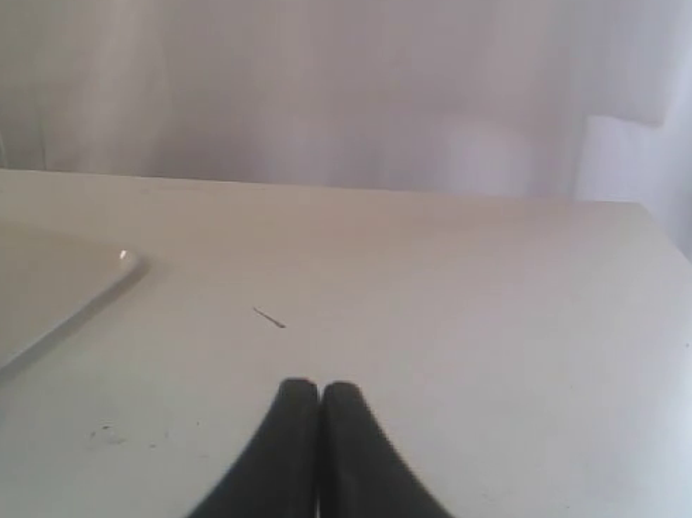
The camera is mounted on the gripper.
How far away from the viewer does point [516, 483] sit?
approx. 38.1 cm
Need depth of the tray @ [13, 287] from the camera.
approx. 54.6 cm
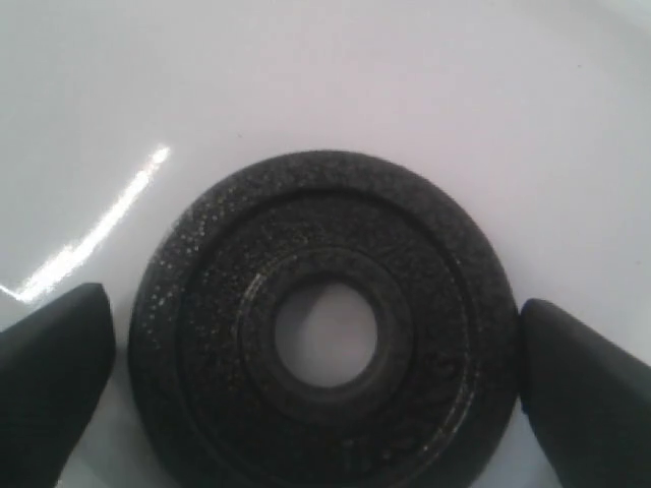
How far away from the viewer does point [270, 204] sit?
approx. 10.9 cm
Need depth of the cream-white tray @ [305, 81] from the camera.
approx. 14.2 cm
